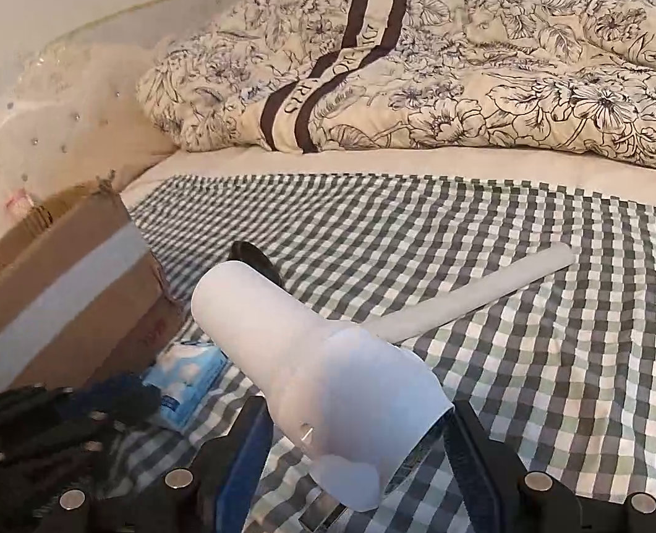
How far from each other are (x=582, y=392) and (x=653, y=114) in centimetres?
38.6

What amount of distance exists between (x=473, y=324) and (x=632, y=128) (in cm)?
33.9

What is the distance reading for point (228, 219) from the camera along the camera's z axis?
0.492 m

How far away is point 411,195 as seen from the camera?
39.4 cm

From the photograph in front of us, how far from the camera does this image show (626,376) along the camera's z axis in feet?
0.525

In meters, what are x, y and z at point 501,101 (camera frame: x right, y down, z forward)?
(0.212, -0.215, 0.416)

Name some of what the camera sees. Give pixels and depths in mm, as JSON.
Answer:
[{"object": "box", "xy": [61, 300], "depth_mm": 211}, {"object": "white hair dryer", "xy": [310, 361], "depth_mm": 98}]

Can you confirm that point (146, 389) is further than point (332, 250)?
No

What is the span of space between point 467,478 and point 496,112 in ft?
1.491

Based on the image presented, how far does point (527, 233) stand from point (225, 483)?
305 millimetres

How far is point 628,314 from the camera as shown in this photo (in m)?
0.192

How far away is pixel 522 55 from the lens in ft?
1.793

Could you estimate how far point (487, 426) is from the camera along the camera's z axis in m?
0.179

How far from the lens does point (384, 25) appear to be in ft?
2.458

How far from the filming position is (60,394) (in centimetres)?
17.5

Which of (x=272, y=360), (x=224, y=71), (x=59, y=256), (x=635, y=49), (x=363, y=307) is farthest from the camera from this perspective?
(x=224, y=71)

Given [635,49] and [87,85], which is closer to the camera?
[635,49]

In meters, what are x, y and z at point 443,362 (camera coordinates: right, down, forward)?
(0.071, 0.058, 0.222)
